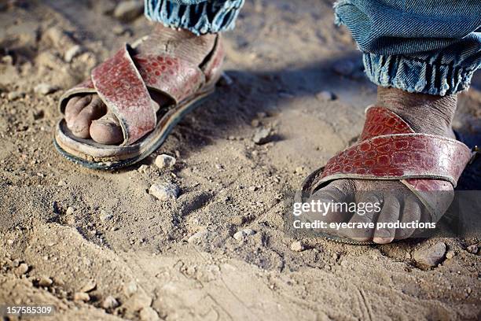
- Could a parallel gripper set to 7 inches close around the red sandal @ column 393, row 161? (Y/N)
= Y.
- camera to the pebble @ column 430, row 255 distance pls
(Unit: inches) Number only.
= 20.9
